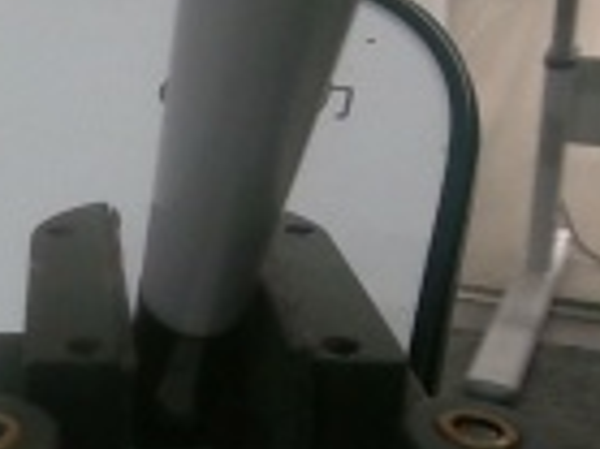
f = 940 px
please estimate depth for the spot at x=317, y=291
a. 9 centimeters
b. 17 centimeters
a
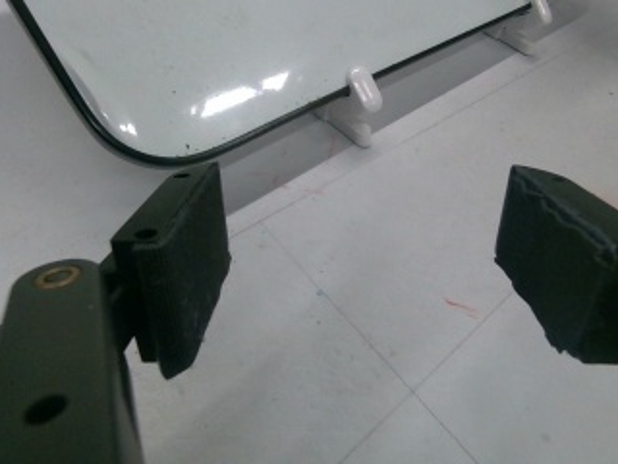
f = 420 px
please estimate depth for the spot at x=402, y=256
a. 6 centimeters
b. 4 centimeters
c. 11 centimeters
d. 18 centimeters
d
